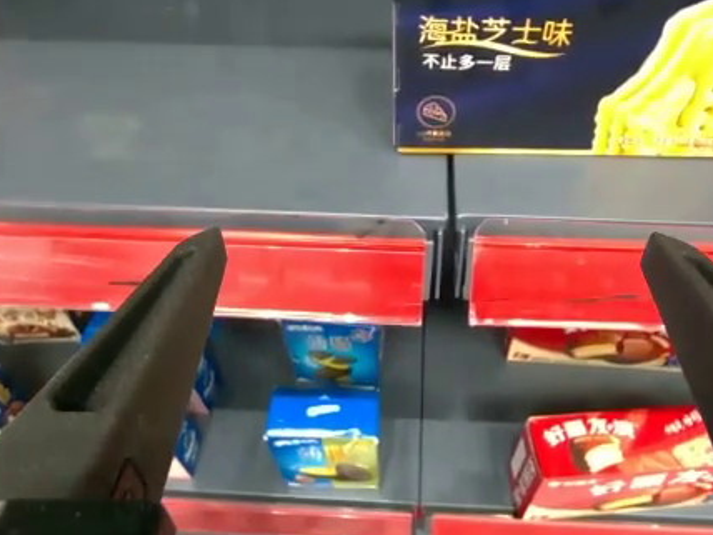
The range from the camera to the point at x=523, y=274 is 221 millimeters.
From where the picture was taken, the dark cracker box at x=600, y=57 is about 206 millimeters away.
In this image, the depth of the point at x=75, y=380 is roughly 83 millimeters.
